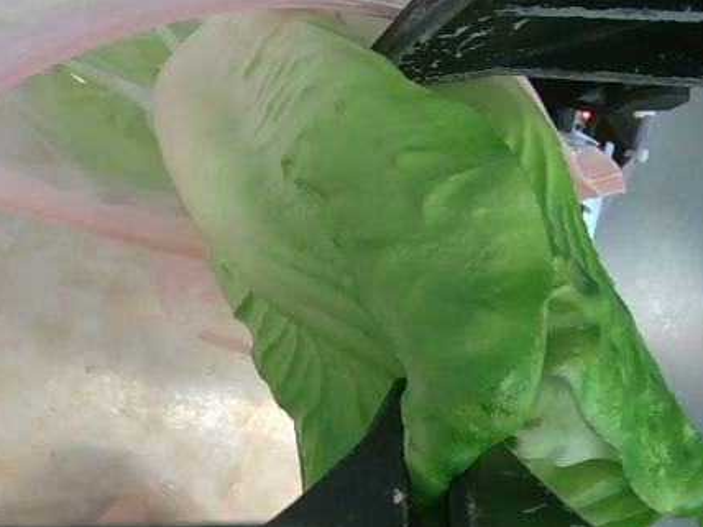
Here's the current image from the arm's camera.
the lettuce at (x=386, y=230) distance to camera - 112 millimetres
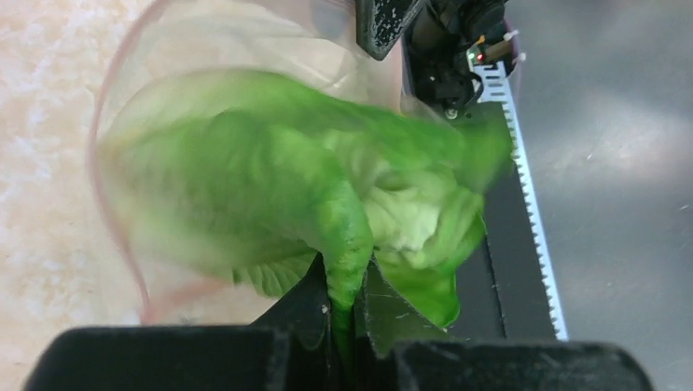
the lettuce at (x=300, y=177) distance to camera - 107 millimetres
